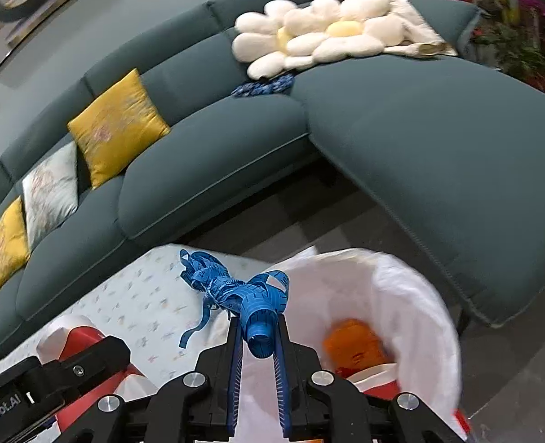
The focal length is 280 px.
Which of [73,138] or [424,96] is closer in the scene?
[424,96]

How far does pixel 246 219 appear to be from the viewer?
114.8cm

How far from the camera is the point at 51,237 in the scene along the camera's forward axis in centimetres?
92.9

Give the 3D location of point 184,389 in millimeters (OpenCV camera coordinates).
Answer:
(-25, 47, 65)

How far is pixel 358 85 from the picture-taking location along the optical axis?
737 millimetres

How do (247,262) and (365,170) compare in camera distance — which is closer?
(247,262)

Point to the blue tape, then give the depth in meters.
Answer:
(252, 306), 0.109 meters

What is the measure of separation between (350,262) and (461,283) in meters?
0.232

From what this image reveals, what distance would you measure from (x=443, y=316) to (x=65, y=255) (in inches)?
43.01

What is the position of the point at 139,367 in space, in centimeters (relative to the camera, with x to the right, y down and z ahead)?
(-18.7, 19.9, 31.8)

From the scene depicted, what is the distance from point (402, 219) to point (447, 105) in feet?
1.081

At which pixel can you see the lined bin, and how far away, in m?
(414, 288), 0.245 m

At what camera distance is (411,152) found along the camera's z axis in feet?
1.617

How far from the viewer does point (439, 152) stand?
0.462 meters

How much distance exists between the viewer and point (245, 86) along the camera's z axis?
1.058m

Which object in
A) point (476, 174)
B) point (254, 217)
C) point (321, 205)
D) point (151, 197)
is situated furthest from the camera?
point (254, 217)

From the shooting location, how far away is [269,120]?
2.736ft

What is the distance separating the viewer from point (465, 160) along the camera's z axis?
42.6cm

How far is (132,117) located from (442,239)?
114.6 centimetres
